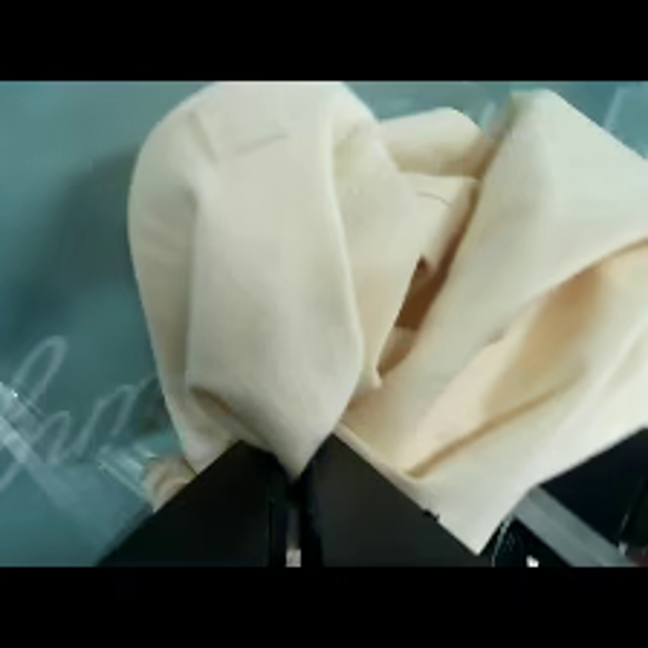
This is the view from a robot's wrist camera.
### Which of the spot at (39, 342) or the spot at (120, 530) is the shorter distance from the camera? Use a full sentence.
Between the spot at (39, 342) and the spot at (120, 530), the one closer to the camera is the spot at (39, 342).

### Say which is nearer to the lens: the spot at (114, 527) or the spot at (79, 128). Use a full sentence.
In the depth comparison of the spot at (114, 527) and the spot at (79, 128), the closer one is the spot at (79, 128).

### the spot at (18, 258) further than 0.07 metres from cam
yes

### Distance from the spot at (79, 128) to the spot at (99, 522)? Use a full sentence.
The distance separating the spot at (99, 522) and the spot at (79, 128) is roughly 0.11 metres.

### Does the spot at (59, 183) sit beyond the 0.4 metres mark from the camera?
no

